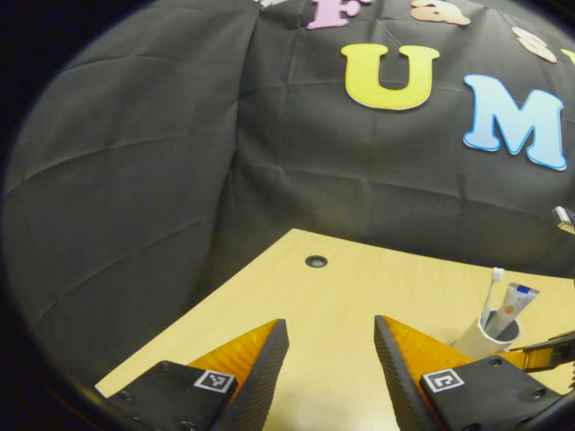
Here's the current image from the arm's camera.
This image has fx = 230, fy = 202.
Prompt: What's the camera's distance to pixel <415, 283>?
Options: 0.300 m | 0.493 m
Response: 0.493 m

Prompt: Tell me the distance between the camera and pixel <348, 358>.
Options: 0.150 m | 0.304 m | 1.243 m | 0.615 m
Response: 0.304 m

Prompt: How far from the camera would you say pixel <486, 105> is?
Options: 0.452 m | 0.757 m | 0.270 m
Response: 0.452 m

